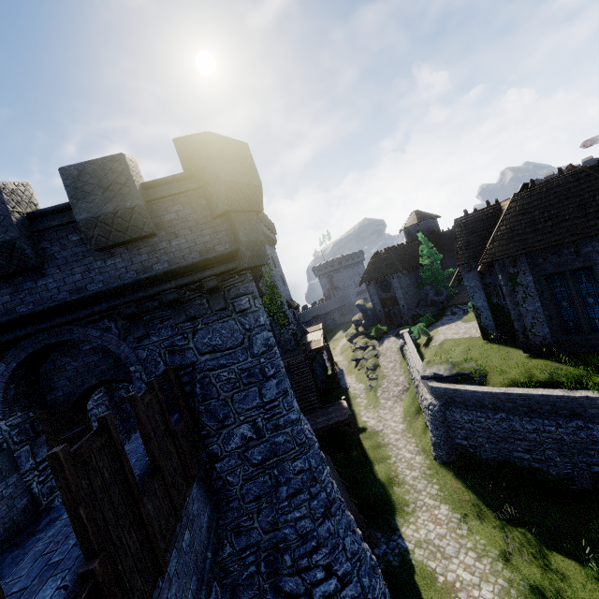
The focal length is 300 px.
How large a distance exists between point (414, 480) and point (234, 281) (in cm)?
1701

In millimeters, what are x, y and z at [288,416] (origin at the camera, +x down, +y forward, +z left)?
(3141, 8008, 288)

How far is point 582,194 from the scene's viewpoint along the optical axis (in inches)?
576

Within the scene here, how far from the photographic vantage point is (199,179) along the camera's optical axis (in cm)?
725

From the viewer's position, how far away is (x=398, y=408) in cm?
2567

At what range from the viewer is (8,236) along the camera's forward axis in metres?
6.12

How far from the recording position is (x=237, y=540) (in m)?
7.69

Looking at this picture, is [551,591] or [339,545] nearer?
[339,545]

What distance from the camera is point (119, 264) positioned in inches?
273

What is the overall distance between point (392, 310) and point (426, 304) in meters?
6.84

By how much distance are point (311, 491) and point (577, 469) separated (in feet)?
41.2

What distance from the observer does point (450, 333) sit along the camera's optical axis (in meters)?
26.2

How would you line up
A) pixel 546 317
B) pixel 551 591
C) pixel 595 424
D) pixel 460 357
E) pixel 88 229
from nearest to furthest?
pixel 88 229, pixel 551 591, pixel 595 424, pixel 546 317, pixel 460 357

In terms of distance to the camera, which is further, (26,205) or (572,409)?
(572,409)

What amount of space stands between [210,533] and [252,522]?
1.54 meters

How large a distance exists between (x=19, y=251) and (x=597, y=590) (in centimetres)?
1969

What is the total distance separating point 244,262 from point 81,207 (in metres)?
3.59

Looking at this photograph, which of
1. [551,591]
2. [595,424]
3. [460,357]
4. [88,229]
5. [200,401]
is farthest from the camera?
[460,357]

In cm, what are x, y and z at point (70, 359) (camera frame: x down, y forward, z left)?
(163, 807, 617)

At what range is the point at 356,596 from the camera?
7.66 metres

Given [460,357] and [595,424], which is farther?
[460,357]

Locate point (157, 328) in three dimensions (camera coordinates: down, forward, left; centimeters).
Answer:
(71, 749, 355)

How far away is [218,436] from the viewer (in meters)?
7.67
